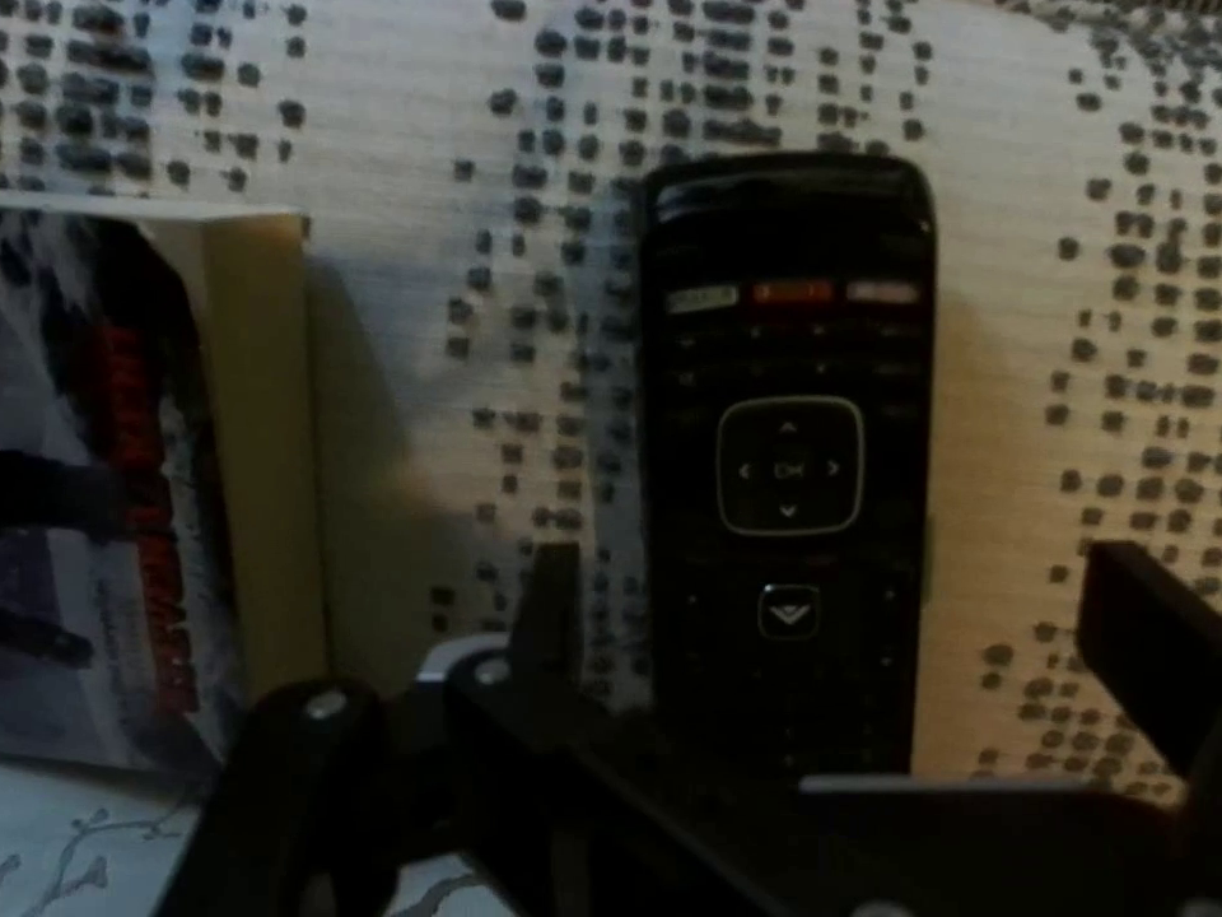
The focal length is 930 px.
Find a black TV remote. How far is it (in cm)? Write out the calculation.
Location: (788, 246)
Edge pixels: (643, 464), (927, 464)
Apparent size = 927 - 643 = 284 px
Physical size: about 5.2 cm
Distance from the camera = focal length * physical size / apparent size = 930 * 5.2 / 284 = 17.0 cm
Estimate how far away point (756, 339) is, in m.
0.16
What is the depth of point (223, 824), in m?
0.09
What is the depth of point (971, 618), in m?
0.20
